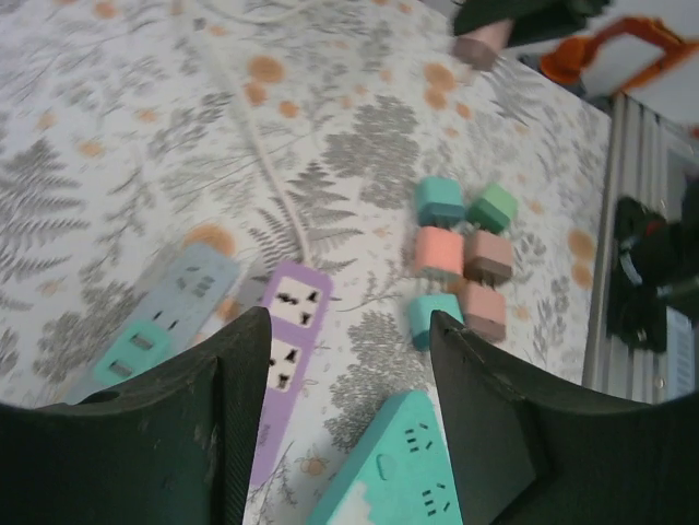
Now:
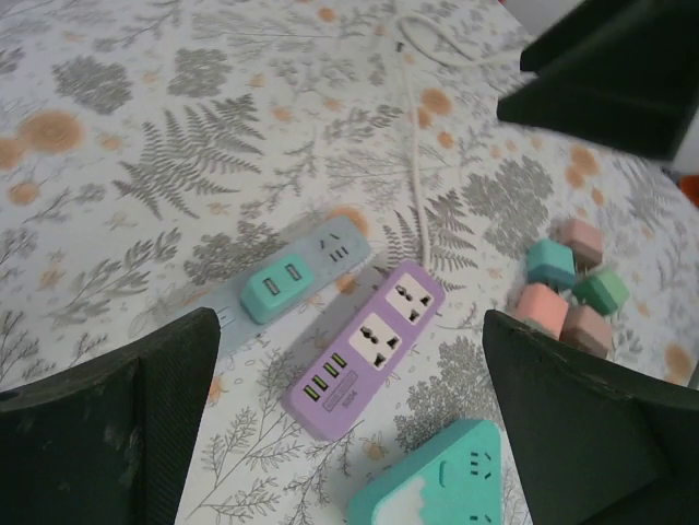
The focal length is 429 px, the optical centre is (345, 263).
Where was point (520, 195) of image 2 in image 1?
[385, 138]
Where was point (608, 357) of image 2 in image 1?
[515, 272]
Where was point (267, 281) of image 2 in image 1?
[113, 366]
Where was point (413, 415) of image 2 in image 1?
[342, 412]
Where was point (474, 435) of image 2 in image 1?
[404, 412]
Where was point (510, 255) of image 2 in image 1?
[393, 206]
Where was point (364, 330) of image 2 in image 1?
hidden
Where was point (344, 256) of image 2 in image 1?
[211, 286]
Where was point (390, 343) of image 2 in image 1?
[289, 358]
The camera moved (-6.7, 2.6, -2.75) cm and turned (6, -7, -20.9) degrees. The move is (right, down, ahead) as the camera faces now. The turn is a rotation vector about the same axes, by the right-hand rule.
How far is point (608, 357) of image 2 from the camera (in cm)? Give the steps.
In image 1: (515, 272)
Lens distortion: small
Corrected for the turn = (515, 272) rotated by (-6, 7, 20.9) degrees = (557, 393)
Shift in x = 557 − 608 = -51 px
Pixels from centre = 557 − 345 = 212 px
Depth = (focal length × move right − pixels from centre × move ahead) / shift = (429 × (-6.7) − 212 × (-2.75)) / (-51) = (-2874.3 − (-583)) / (-51) = -2291.3 / (-51) = 44.9 cm
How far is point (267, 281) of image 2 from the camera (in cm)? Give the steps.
In image 1: (113, 366)
Lens distortion: small
Corrected for the turn = (113, 366) rotated by (-6, 7, 20.9) degrees = (144, 328)
Shift in x = 144 − 267 = -123 px
Pixels from centre = 144 − 345 = -201 px
Depth = (focal length × move right − pixels from centre × move ahead) / shift = (429 × (-6.7) − (-201) × (-2.75)) / (-123) = (-2874.3 − 552.75) / (-123) = -3427.05 / (-123) = 27.9 cm
